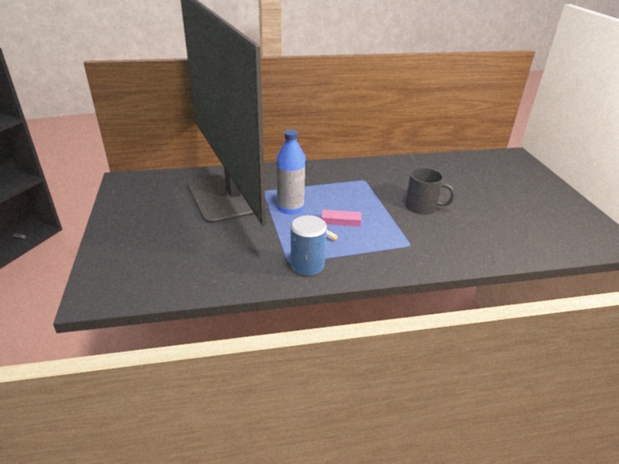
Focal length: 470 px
Query: Find the depth of the mug @ 425,192.
Result: 1.179 m.
Query: What's the distance from my viewpoint to the can @ 308,245?
Result: 0.957 m.
Query: Please tell me the depth of the monitor @ 226,114 as seen from the camera.
Result: 1.054 m.
Query: what is distance of the bottle @ 290,175 to the camera
Result: 1.134 m.
